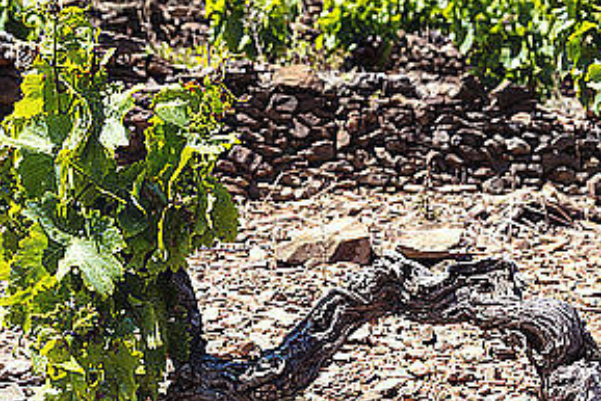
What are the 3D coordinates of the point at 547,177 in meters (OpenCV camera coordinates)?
(1.66, -0.15, 6.95)

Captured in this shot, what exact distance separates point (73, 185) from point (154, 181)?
9.7 inches

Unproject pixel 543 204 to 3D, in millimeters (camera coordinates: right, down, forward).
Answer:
(1481, 26, 6305)

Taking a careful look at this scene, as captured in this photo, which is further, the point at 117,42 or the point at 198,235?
the point at 117,42

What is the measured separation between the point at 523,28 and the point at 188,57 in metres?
2.52

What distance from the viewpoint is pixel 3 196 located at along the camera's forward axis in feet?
10.8

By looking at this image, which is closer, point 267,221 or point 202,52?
point 267,221

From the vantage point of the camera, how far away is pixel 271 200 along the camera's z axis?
6.54 meters

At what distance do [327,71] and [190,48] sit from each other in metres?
1.35

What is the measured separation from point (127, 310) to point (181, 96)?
2.18 ft

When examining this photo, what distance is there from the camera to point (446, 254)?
5.14 m

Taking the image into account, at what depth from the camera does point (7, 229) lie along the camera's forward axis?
10.8 feet

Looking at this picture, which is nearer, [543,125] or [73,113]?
[73,113]

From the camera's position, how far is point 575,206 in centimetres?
649

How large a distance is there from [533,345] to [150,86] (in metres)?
4.11

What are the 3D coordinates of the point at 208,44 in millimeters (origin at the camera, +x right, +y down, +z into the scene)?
(-700, -1198, 8010)

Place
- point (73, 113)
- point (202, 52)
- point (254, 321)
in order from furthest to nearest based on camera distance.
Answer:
1. point (202, 52)
2. point (254, 321)
3. point (73, 113)

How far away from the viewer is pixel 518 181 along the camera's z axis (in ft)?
22.5

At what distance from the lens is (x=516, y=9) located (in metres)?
7.62

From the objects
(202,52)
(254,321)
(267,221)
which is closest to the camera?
(254,321)

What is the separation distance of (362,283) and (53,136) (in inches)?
42.0

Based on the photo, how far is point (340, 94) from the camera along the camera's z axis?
692 centimetres

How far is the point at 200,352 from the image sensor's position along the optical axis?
3.43 metres
